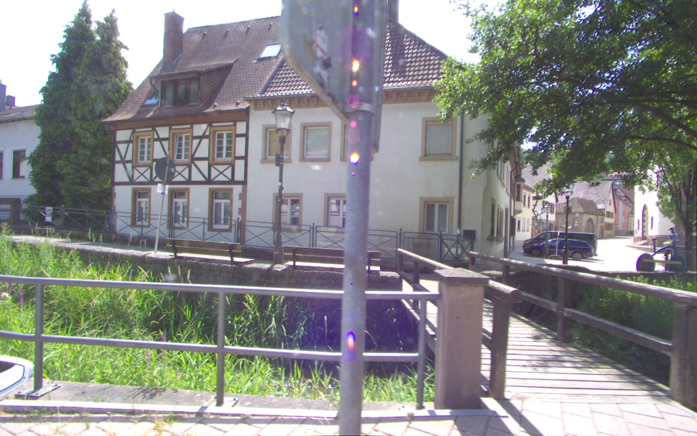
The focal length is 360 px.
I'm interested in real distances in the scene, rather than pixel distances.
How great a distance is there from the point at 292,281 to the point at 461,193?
820cm

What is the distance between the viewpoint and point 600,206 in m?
70.8

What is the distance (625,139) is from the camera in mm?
11185

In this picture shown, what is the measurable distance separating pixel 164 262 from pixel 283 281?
3.02 metres

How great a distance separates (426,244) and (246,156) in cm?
908

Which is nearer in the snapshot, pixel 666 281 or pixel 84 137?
pixel 666 281

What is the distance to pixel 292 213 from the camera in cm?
1539

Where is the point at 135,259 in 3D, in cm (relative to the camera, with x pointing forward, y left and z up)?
(853, 512, -80)

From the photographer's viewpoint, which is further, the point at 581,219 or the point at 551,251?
the point at 581,219

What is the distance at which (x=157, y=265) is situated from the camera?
8.31 m

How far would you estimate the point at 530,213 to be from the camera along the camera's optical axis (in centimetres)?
4461

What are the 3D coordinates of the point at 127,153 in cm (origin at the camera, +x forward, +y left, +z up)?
(1801, 1119, 345)

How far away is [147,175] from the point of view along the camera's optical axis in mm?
17509

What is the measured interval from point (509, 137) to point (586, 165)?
7.99ft

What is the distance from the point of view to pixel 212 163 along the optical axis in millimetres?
16257

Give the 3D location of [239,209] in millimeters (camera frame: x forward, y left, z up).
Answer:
(15816, 4848, 647)

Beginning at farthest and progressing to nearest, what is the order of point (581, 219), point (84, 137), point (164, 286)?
point (581, 219) > point (84, 137) > point (164, 286)

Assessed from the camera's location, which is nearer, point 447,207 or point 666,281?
point 447,207

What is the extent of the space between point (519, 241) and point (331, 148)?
33.4 meters

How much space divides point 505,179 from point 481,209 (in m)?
10.0

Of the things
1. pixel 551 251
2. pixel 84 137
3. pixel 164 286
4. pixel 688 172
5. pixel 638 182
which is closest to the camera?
pixel 164 286

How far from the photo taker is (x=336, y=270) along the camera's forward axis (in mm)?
7529

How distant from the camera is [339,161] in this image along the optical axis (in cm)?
1457
